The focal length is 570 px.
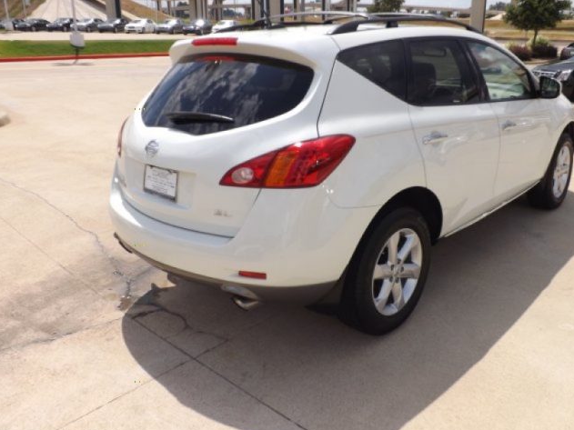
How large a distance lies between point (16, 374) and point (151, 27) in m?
60.2

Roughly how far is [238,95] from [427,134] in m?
1.18

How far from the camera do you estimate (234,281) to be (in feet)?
9.55

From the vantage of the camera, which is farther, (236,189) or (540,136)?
(540,136)

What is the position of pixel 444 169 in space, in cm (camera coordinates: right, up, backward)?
(100, 29, -355)

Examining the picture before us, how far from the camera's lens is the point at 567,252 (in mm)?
4621

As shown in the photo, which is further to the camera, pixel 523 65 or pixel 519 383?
pixel 523 65

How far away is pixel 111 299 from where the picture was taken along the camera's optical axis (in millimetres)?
3977

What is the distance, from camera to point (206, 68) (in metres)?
3.38

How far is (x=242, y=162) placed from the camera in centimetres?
283

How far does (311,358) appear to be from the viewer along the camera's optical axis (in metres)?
3.28

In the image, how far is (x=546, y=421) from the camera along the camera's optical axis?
2715 millimetres

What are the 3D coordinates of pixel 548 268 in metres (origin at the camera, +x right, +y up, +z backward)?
(2.03, -0.42, -4.33)

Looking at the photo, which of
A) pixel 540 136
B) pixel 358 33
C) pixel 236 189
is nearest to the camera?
pixel 236 189

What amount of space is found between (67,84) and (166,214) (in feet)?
46.8

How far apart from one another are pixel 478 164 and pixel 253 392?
2.19 metres

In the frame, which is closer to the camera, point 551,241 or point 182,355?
point 182,355

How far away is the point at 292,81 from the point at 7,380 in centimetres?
221

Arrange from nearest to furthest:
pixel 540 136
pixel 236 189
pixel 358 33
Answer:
pixel 236 189, pixel 358 33, pixel 540 136

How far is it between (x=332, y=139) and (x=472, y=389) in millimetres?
1502

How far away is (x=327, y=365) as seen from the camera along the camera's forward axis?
10.6 ft

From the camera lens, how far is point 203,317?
374 cm

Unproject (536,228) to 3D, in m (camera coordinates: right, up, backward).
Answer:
(2.30, -0.13, -5.13)
